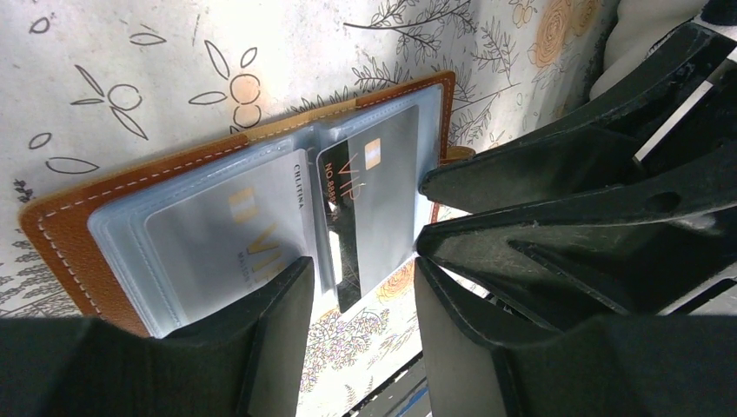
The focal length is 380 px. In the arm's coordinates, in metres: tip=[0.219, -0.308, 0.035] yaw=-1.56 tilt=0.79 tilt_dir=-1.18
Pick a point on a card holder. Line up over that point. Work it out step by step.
Card holder: at (55, 216)
Spot straight below the gripper: (343, 244)
Error right in the picture ≈ -0.081 m
Error up in the picture ≈ 0.048 m
Picture right, in the arm's axes = (cos(yaw), sin(yaw)) = (cos(-1.56), sin(-1.56)) = (0.011, -1.000)
Picture up, in the arm's axes = (-sin(yaw), cos(yaw)) = (1.000, 0.011)
Move = error right · picture right + error up · picture up = -0.081 · (0.011, -1.000) + 0.048 · (1.000, 0.011) = (0.047, 0.082) m
Target = tip + move = (0.219, -0.308) + (0.047, 0.082) = (0.266, -0.226) m
Length of the move = √(0.047² + 0.082²) = 0.095 m
Already lined up (within 0.02 m)? 0.095 ≥ 0.02, so no
